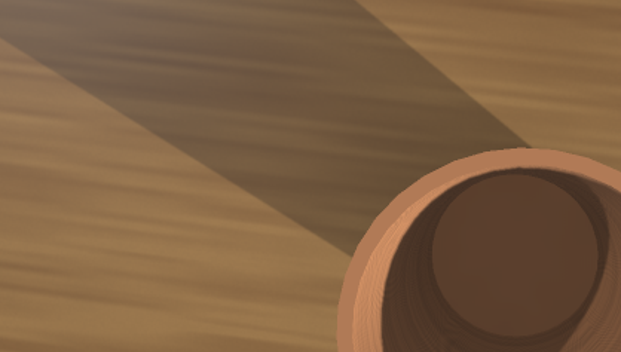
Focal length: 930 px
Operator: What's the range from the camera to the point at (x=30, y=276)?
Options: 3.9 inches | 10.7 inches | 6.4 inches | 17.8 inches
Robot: 10.7 inches
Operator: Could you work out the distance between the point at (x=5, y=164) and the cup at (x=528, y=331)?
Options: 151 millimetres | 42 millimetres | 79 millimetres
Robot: 151 millimetres
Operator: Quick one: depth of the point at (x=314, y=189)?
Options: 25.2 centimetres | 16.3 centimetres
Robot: 25.2 centimetres
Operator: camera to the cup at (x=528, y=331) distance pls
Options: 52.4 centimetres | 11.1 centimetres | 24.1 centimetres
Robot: 24.1 centimetres
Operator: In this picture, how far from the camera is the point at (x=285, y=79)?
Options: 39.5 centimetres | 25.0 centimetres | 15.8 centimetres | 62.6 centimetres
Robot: 25.0 centimetres
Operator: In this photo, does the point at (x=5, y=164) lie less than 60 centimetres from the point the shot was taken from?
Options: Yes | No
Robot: Yes
